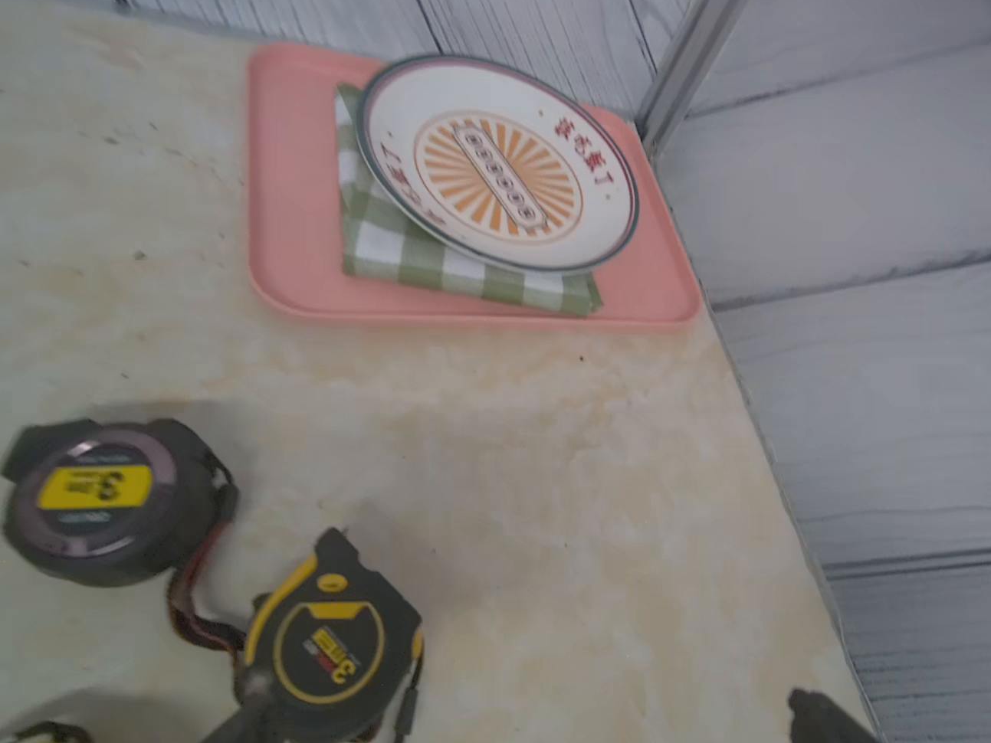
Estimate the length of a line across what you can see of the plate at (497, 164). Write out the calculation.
Actual size ≈ 19.7 cm
Opposite edges: (360, 101), (634, 228)
Size in the image = √((634 − 360)² + (228 − 101)²) = 302 px
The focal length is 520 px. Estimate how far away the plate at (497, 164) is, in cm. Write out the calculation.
Distance from the camera = focal length × actual size / size in the image = 520 × 19.7 / 302 = 33.9 cm
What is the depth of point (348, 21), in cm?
40.1
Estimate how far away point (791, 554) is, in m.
0.33
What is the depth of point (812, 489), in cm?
36.4
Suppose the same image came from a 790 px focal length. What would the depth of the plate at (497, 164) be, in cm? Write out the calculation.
Distance from the camera = focal length × actual size / size in the image = 790 × 19.7 / 302 = 51.5 cm
